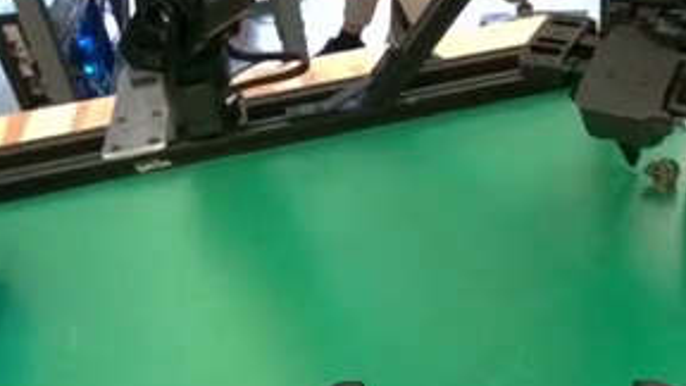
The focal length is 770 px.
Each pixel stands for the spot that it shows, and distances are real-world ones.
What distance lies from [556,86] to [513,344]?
0.325 meters

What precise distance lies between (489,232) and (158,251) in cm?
22.6

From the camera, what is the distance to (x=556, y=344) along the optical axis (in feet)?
1.313

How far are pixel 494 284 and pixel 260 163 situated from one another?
25.0 cm

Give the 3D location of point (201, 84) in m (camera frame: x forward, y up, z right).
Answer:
(0.635, 0.083, -0.109)

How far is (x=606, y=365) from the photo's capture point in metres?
0.382

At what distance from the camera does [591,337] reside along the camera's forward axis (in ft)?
1.315

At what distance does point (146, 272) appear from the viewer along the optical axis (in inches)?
20.61

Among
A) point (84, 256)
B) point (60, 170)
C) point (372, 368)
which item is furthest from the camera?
point (60, 170)

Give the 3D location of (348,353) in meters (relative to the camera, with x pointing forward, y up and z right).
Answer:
(0.423, -0.089, 0.004)

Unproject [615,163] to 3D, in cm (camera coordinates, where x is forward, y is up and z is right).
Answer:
(55.0, 2.2, 19.9)

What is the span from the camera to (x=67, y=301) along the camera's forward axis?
0.510 m

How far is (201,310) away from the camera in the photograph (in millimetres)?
478

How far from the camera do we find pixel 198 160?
0.648 m

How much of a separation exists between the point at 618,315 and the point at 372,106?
1.021 ft

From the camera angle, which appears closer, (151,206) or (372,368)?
(372,368)

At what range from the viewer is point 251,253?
0.524 meters

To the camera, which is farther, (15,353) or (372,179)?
(372,179)

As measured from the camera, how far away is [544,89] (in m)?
0.668

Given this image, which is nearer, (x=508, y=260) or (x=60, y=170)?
(x=508, y=260)

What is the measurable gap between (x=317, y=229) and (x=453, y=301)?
12.8 centimetres

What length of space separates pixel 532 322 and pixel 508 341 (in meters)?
0.020

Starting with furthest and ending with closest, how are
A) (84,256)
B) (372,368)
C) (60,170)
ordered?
(60,170) > (84,256) > (372,368)
